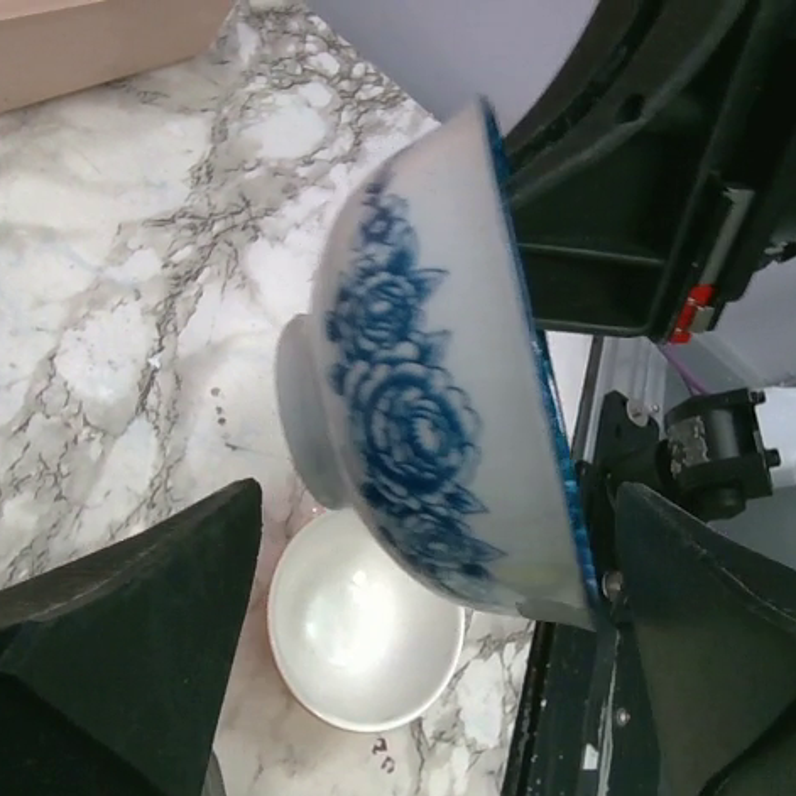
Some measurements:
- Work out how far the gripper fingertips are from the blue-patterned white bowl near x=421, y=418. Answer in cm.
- I'd put it at 4.6 cm.
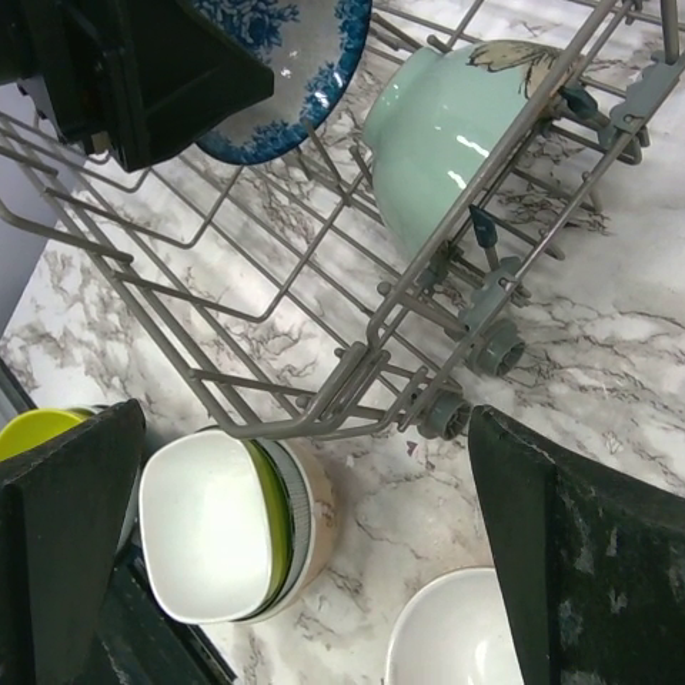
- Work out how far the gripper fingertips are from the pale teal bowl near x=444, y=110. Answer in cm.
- I'd put it at 15.2 cm.
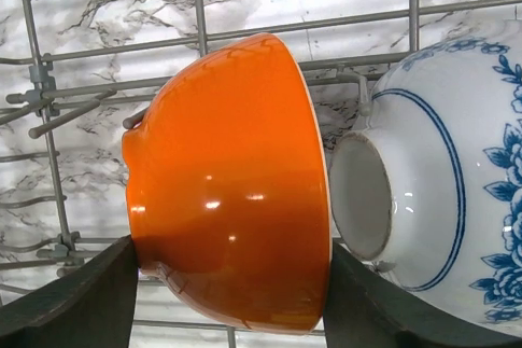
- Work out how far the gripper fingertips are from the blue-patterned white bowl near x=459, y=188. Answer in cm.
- I'd put it at 7.6 cm.
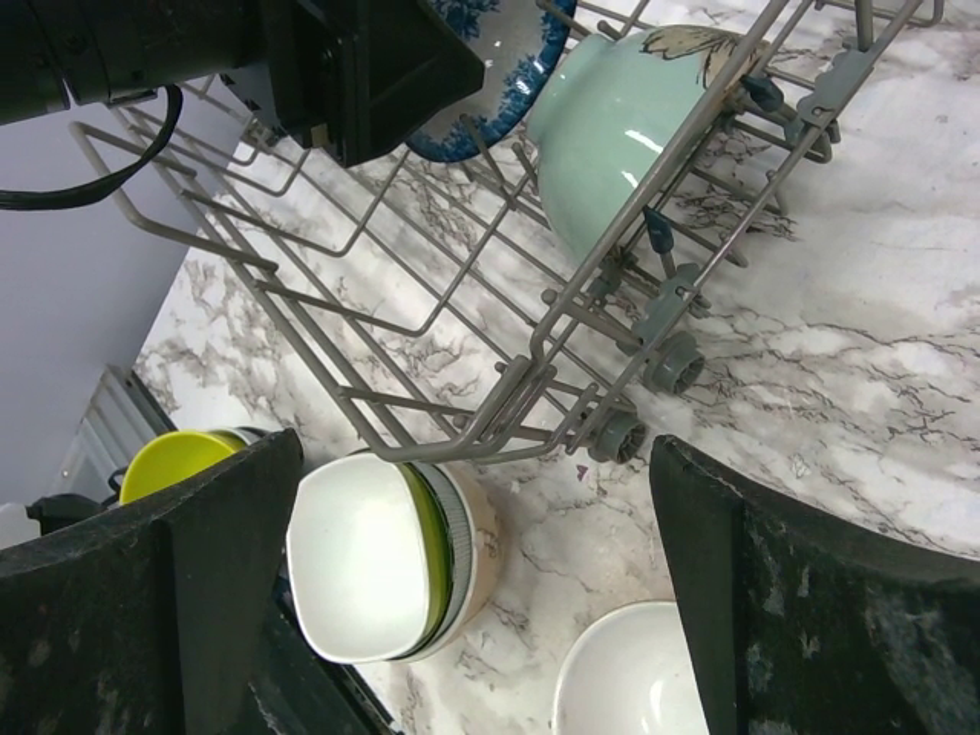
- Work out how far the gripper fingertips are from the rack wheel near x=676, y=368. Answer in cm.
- I'd put it at 18.1 cm.
